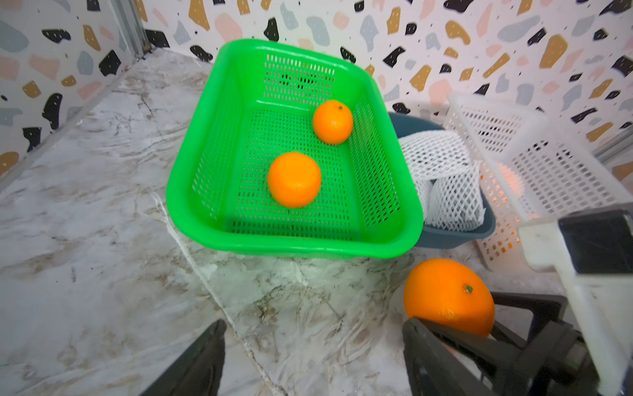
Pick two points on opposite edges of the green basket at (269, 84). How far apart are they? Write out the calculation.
Real size: about 25.5 cm
Edges: (186, 135), (410, 176)
Apparent size = sqrt((410 - 186)^2 + (176 - 135)^2) = 228 px
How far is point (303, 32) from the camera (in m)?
0.45
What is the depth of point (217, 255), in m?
0.27
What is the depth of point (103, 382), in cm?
19.3
